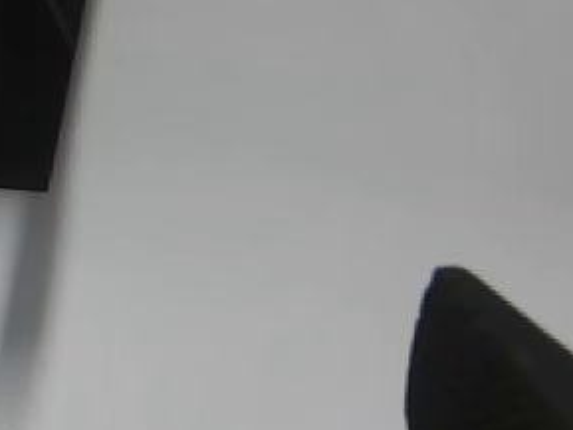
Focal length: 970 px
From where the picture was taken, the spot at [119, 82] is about 0.442 m away.
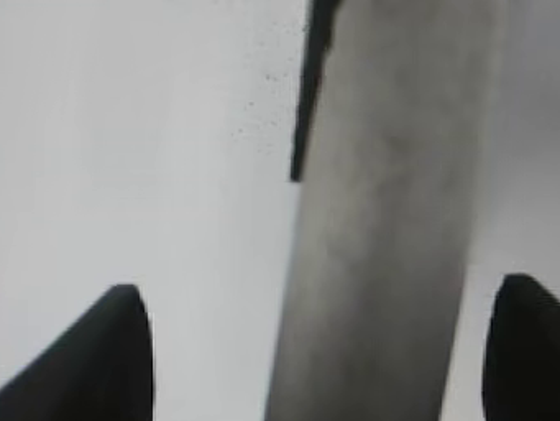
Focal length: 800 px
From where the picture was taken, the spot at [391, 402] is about 0.078 m away.
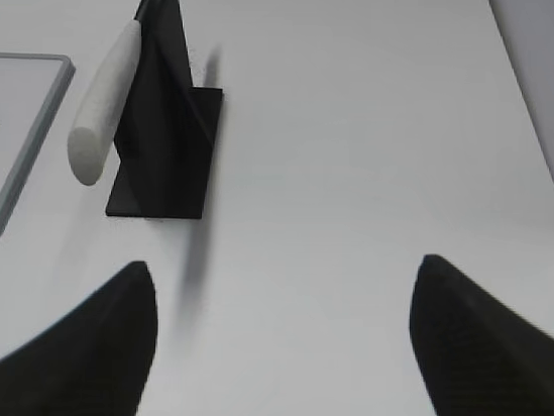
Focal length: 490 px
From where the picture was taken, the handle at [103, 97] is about 0.286 m away.
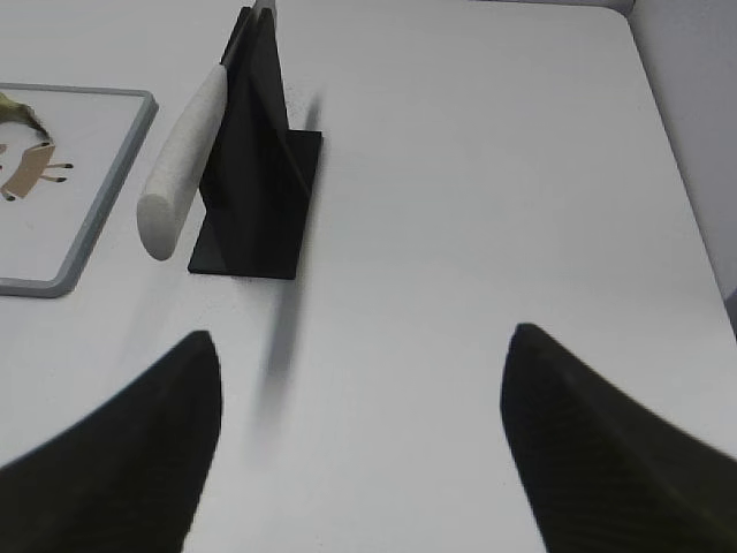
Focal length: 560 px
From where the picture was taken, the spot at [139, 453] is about 0.079 m away.
